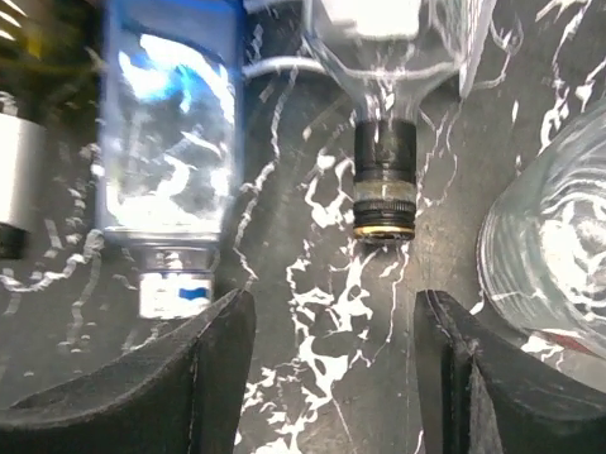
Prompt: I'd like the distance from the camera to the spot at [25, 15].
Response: 10.9 inches.

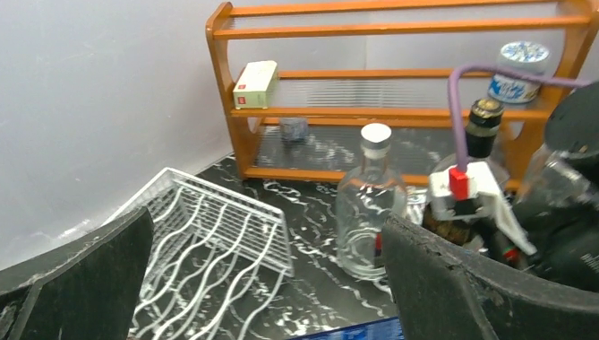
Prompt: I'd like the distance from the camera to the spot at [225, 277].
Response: 22.9 inches.

